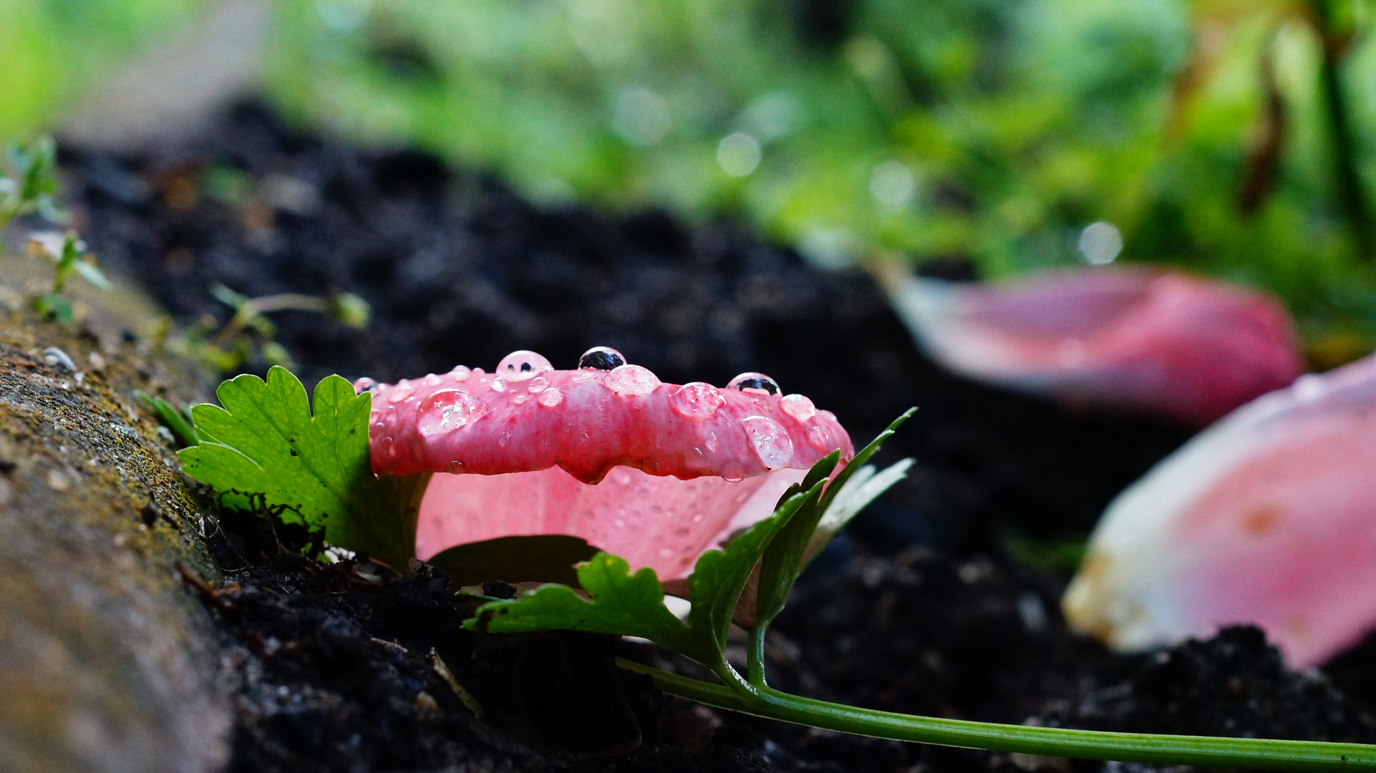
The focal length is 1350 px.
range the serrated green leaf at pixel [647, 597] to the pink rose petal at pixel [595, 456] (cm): 1.4
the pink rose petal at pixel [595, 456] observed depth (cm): 11.3
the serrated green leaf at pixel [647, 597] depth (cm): 11.7
